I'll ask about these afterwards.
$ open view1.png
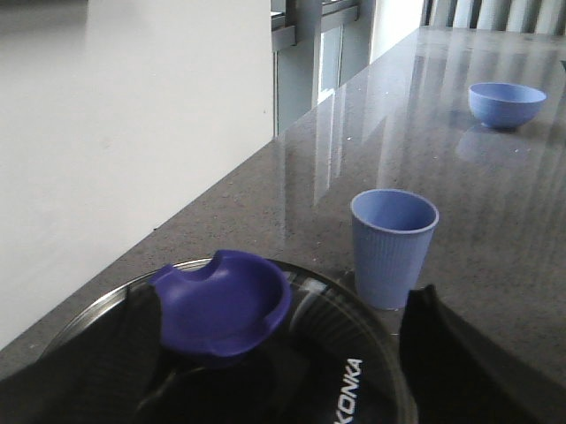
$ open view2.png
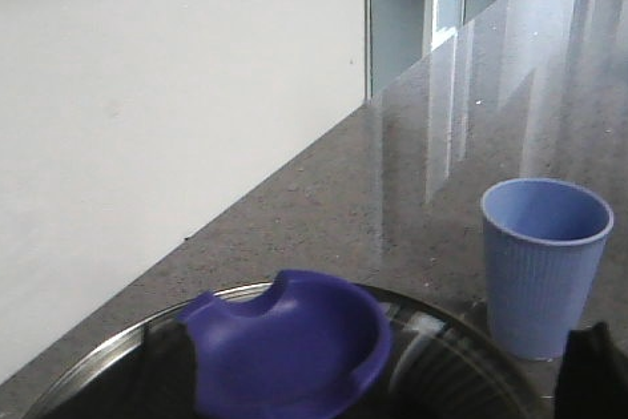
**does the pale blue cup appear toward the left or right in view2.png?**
right

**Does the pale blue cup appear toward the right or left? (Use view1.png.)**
right

